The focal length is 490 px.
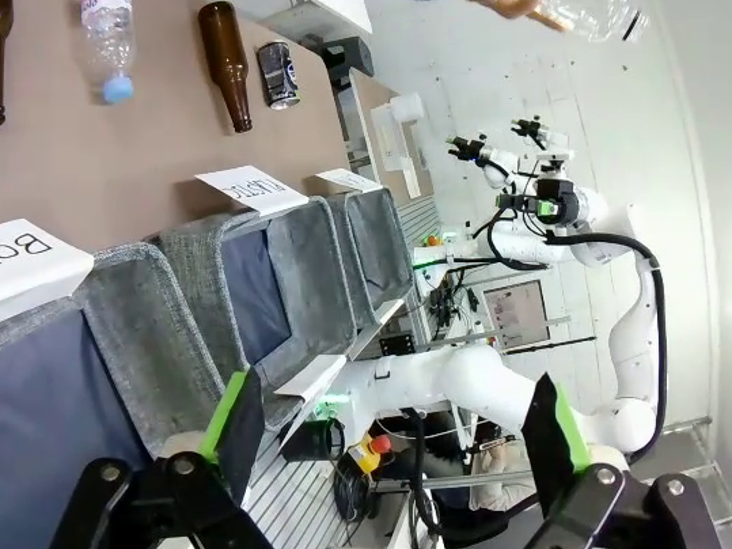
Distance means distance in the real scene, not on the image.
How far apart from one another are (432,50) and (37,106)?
9.754ft

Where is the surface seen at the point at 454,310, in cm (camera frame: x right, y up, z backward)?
(45.3, -18.5, -249.8)

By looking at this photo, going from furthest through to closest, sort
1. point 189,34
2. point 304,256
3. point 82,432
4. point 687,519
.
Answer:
point 304,256 → point 189,34 → point 82,432 → point 687,519

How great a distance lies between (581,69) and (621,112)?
0.355 metres

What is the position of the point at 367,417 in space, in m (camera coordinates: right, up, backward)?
(0.003, -0.300, -1.002)

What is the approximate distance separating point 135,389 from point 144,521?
1.168ft

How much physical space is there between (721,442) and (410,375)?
9.121 feet

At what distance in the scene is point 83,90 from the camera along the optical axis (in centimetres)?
41.2

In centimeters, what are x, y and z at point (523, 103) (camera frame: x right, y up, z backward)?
(97.8, 105.2, -282.4)

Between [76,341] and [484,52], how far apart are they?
9.942 ft

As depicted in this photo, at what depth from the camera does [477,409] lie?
0.869 meters

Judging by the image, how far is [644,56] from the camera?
250.3 cm

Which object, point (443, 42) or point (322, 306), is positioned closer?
point (322, 306)

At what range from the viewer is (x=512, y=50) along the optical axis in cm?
277.6

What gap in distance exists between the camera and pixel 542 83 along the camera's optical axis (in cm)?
276.3

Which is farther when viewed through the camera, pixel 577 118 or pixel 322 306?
pixel 577 118

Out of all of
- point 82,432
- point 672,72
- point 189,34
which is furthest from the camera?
point 672,72

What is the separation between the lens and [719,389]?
249.4 centimetres

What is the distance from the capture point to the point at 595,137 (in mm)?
2718

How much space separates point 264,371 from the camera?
0.619 metres

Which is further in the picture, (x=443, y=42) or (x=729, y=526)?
(x=443, y=42)

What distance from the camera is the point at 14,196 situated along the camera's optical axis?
13.03 inches

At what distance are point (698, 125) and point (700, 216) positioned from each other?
1.833 feet
